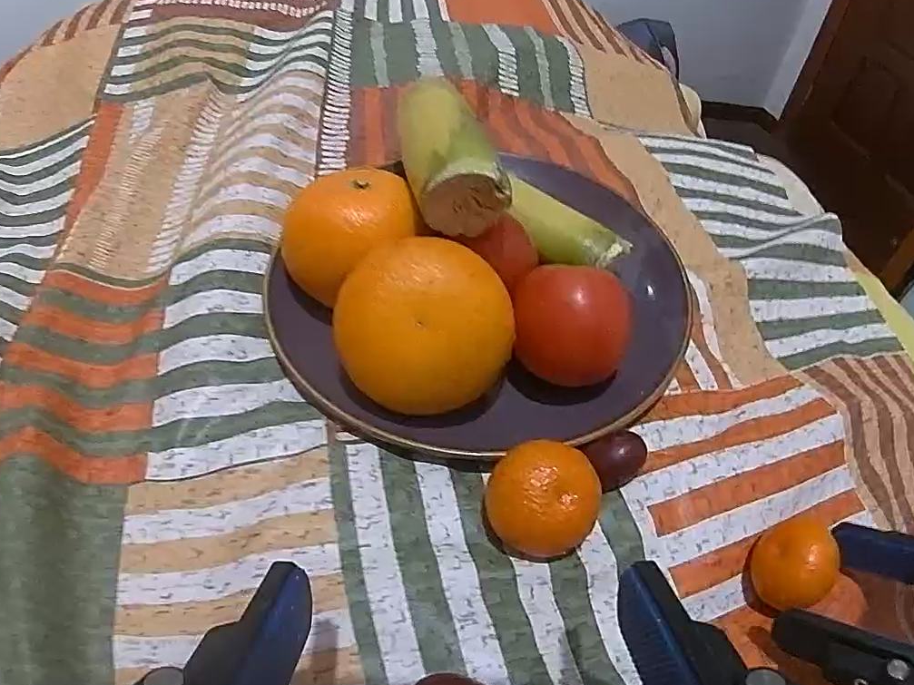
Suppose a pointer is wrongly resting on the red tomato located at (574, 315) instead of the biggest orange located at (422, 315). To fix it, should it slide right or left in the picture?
left
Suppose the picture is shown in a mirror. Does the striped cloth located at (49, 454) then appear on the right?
yes
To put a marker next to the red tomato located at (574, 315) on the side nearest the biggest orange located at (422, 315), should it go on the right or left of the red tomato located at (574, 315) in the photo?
left
